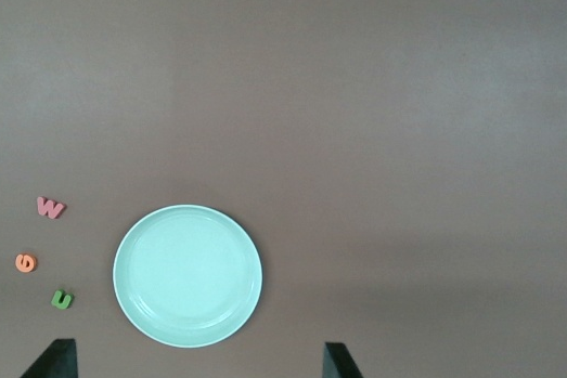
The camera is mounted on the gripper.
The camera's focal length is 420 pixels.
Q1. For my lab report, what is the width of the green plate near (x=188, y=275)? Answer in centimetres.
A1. About 20.0 cm.

